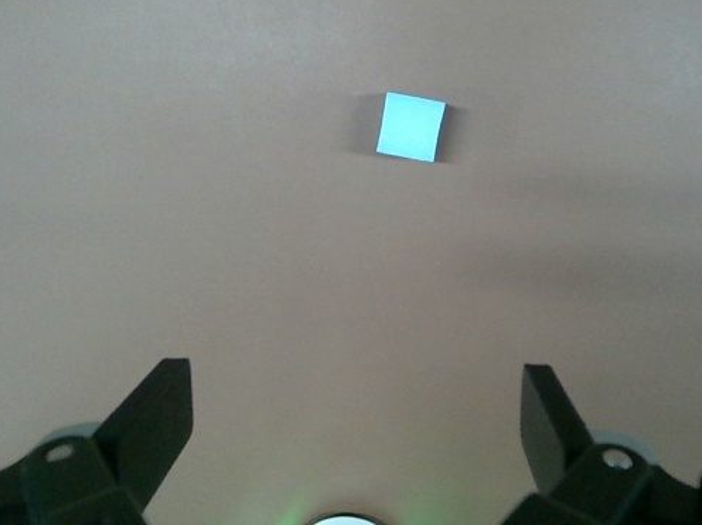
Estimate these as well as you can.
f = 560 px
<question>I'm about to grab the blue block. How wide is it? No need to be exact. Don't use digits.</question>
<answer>Fifty-seven millimetres</answer>
